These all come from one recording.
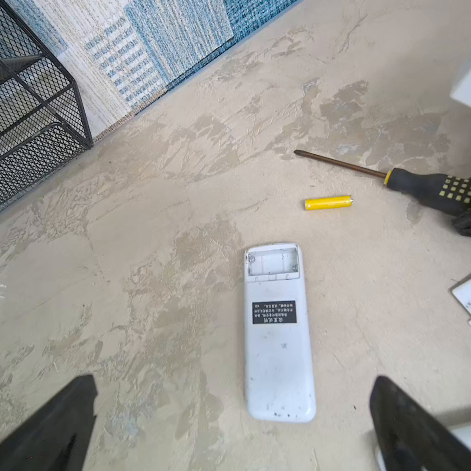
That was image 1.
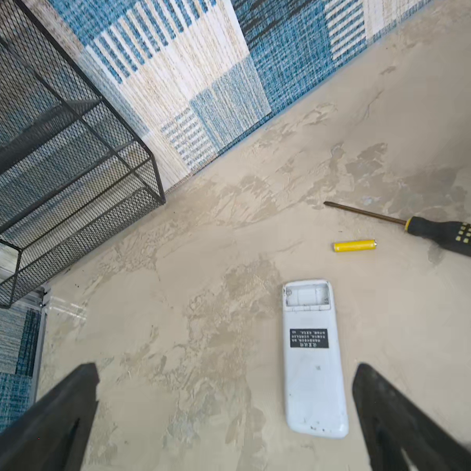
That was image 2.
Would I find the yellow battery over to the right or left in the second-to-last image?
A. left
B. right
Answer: B.
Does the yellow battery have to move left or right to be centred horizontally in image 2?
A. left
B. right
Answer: A.
